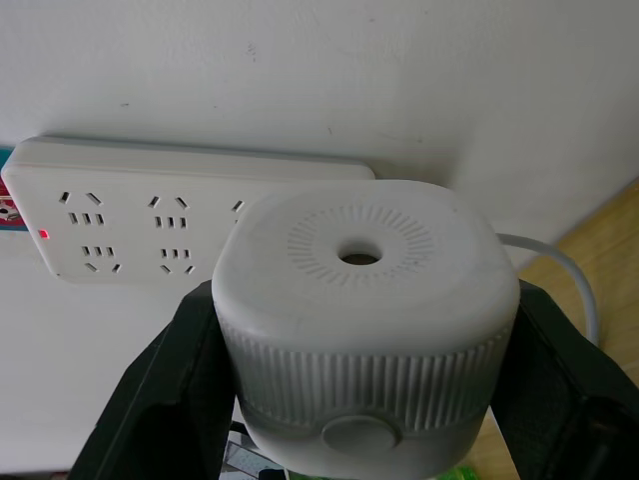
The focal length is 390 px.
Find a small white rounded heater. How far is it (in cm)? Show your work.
Pixel: (366, 295)
Edges: (223, 329), (509, 329)
Apparent size = 509 − 223 = 286 px
Real size ≈ 4.9 cm
Distance = focal length × real size ÷ apparent size = 390 × 4.9 ÷ 286 = 6.7 cm
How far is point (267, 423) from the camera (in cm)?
7.3
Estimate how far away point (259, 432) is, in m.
0.08
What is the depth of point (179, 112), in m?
0.19
